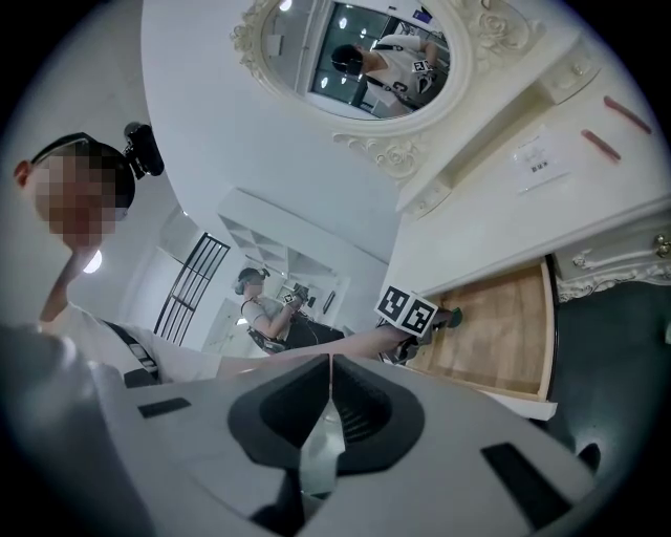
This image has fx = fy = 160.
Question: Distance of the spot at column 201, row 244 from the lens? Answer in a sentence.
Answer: Its depth is about 2.96 m.

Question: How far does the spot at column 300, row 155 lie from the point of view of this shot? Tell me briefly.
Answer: Estimated at 0.63 m.

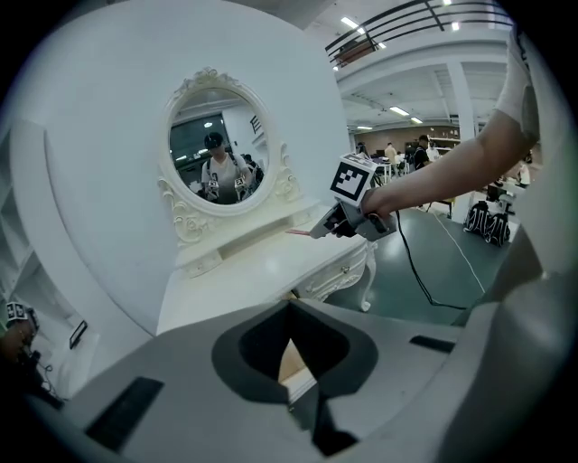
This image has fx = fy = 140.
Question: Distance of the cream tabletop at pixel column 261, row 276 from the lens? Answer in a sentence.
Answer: Its depth is about 0.44 m.

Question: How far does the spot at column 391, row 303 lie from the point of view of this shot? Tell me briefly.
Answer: Estimated at 0.88 m.

